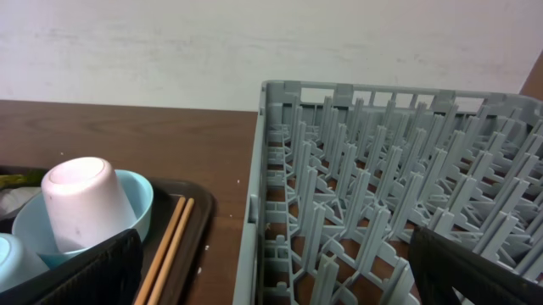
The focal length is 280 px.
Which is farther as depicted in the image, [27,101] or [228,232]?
[27,101]

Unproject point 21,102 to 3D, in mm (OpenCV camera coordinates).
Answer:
(-549, -109, 605)

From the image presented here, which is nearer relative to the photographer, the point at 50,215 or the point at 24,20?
the point at 50,215

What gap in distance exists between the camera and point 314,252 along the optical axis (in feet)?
0.845

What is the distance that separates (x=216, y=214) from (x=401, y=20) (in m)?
0.494

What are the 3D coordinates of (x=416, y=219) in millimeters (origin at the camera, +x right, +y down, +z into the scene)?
(176, 82, 327)

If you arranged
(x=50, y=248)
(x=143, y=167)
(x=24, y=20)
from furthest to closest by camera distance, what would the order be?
(x=24, y=20) → (x=143, y=167) → (x=50, y=248)

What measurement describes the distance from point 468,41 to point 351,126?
312mm

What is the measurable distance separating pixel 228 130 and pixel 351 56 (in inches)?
11.40

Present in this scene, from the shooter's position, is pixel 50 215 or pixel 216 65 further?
pixel 216 65

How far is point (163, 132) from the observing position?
513 millimetres

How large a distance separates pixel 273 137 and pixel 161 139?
200mm

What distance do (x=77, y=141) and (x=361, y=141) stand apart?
48.7 cm

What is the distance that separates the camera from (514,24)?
20.62 inches

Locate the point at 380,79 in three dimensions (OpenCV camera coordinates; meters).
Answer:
(0.235, -0.152, 0.578)

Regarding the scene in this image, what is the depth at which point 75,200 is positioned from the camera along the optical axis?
23.2 cm

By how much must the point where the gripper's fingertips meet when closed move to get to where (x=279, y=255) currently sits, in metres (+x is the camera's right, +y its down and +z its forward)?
(0.011, 0.070, 0.181)

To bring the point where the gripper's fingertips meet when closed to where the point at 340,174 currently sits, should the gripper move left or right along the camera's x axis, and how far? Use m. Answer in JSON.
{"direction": "right", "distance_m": 0.090}

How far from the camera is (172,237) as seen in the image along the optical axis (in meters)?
0.298

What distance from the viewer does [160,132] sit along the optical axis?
0.513 meters

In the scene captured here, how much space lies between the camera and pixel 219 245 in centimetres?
30.0

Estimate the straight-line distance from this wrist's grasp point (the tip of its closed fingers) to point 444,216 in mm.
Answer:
213

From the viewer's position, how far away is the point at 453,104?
18.29 inches

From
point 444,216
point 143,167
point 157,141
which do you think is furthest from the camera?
point 157,141

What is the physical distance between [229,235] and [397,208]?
18.8 cm

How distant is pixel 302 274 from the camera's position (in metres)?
0.261

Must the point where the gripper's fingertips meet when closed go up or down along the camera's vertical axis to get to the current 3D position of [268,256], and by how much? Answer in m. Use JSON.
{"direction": "down", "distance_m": 0.070}
